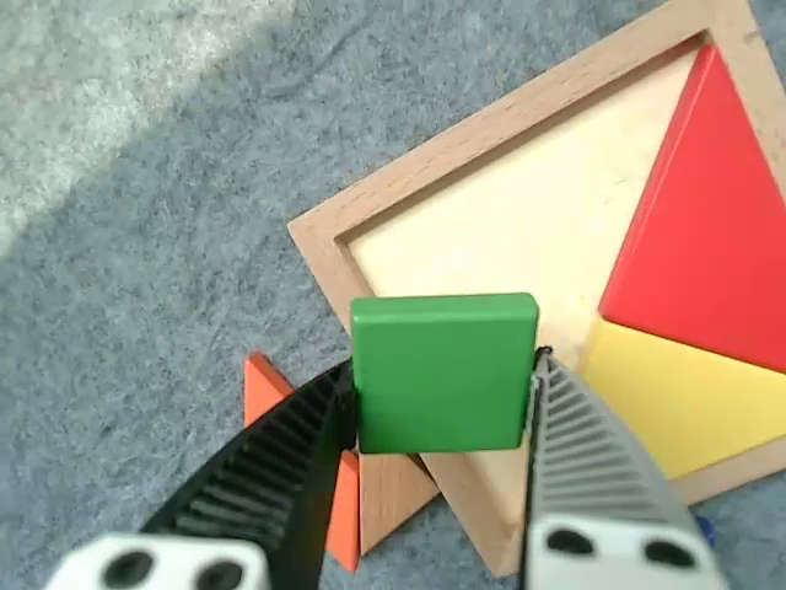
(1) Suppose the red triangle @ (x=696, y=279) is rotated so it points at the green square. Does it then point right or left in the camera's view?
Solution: left
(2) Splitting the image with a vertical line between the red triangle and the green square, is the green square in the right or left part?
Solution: left
